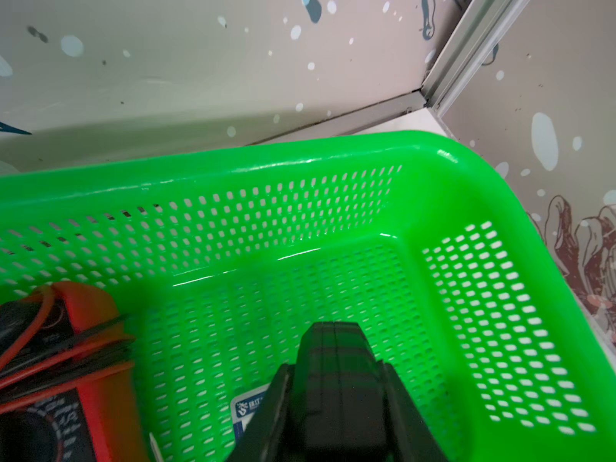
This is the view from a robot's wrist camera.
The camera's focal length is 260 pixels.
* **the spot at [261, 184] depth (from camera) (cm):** 16.0
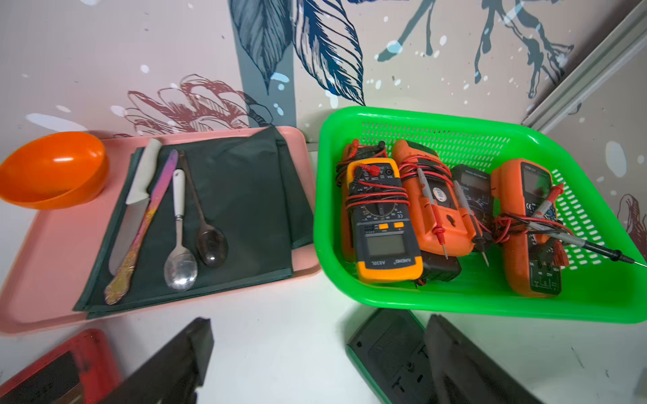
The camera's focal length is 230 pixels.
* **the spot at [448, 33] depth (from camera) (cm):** 37.6
